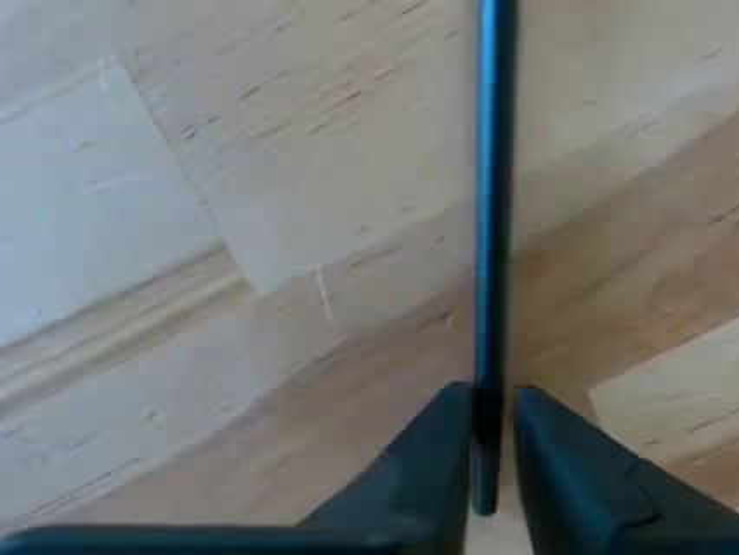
jaw alignment to the brush located at <490, 207> (centimeters): left 0.3 / up 4.0
